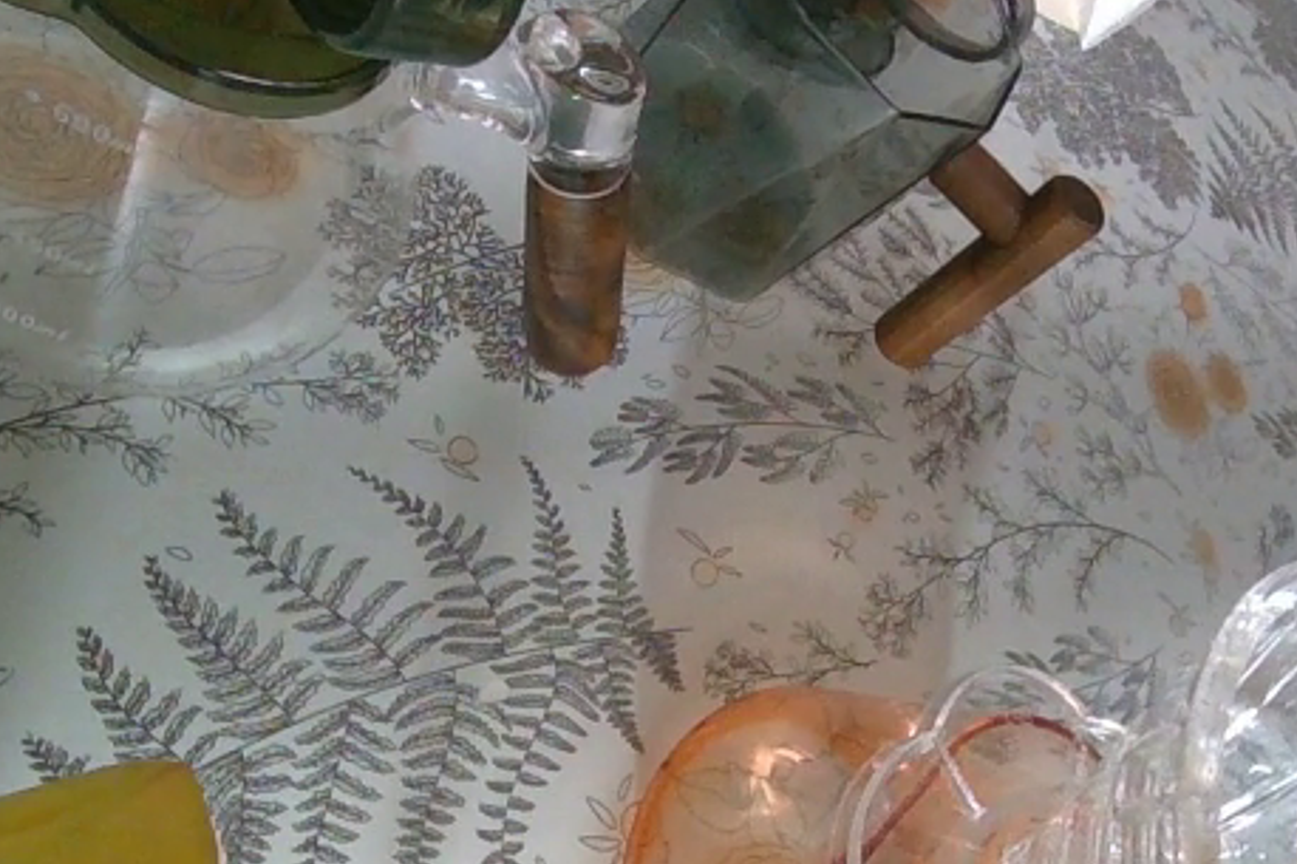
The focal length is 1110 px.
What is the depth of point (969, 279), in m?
0.314
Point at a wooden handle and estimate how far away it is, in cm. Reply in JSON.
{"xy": [1060, 216], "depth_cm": 28.9}
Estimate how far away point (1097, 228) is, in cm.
29.2
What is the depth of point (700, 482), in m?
0.308
